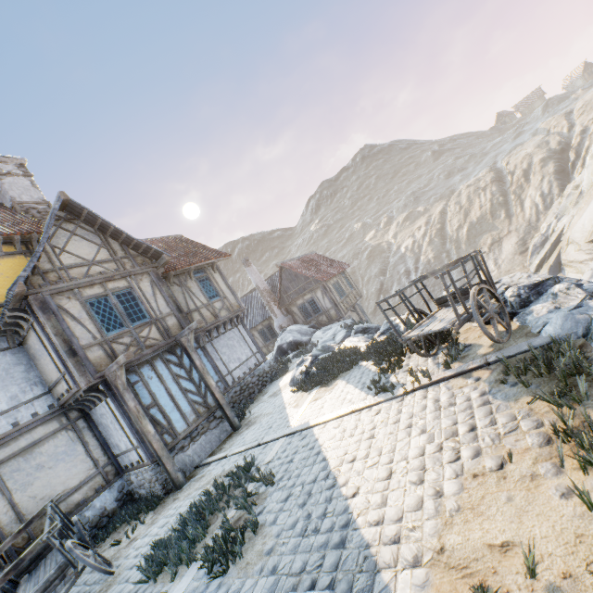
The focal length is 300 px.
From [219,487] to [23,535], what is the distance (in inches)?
218

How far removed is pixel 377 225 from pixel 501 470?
2969 inches

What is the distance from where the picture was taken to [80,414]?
9898 mm

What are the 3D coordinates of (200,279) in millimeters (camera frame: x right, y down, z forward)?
(-4796, -857, 14828)

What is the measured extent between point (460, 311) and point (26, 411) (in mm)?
12204

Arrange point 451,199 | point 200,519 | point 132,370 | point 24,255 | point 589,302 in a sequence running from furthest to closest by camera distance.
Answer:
point 451,199 > point 24,255 > point 132,370 > point 200,519 > point 589,302

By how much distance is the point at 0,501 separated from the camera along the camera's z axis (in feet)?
25.3

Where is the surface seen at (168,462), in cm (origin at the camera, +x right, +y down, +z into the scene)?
(-375, 486, 866)

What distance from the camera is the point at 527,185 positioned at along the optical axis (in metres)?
39.3

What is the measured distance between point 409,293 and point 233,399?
1443 inches

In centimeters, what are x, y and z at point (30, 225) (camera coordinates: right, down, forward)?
(-999, -266, 1112)

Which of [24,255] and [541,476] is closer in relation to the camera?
[541,476]

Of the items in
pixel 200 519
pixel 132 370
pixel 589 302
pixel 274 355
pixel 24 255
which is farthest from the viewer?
pixel 274 355

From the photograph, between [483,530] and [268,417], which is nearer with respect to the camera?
[483,530]

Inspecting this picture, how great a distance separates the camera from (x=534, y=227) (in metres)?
34.7

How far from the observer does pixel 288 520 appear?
181 inches

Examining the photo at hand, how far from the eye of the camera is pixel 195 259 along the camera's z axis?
14867 millimetres

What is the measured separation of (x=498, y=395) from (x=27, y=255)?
14.2 meters

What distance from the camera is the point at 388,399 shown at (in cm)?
626

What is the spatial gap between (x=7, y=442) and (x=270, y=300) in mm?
17005

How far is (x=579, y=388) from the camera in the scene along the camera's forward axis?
12.1 feet

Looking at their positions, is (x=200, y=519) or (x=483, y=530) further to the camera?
(x=200, y=519)

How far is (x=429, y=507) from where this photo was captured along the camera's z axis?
3.39m
